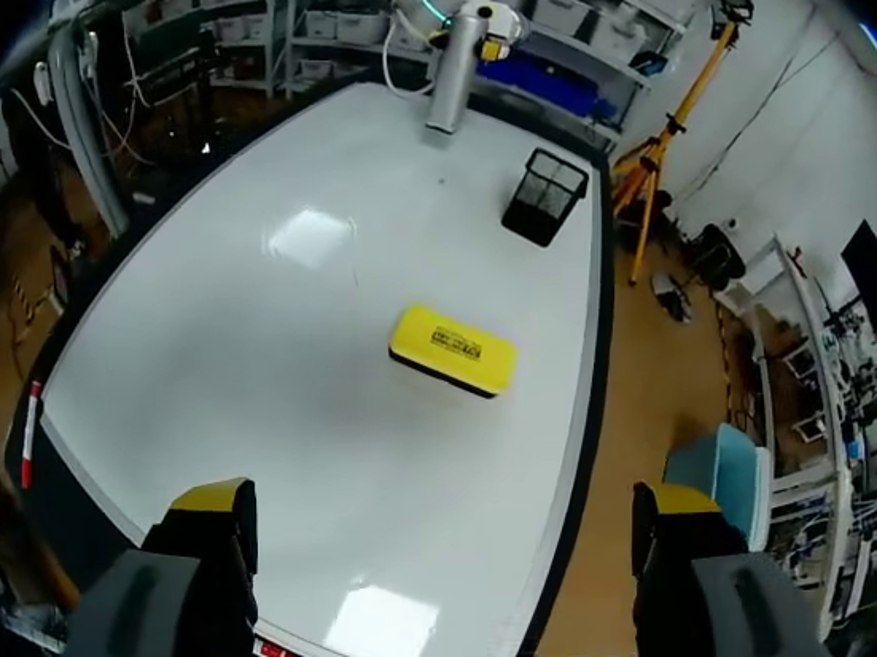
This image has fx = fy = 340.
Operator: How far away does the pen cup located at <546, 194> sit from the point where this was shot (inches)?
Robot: 14.3 inches
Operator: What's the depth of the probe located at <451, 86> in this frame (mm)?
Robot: 366 millimeters
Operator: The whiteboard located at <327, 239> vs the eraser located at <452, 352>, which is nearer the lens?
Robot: The eraser
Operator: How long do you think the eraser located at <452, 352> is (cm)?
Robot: 11.3 centimeters
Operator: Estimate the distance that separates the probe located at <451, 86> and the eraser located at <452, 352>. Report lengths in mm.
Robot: 369 millimeters
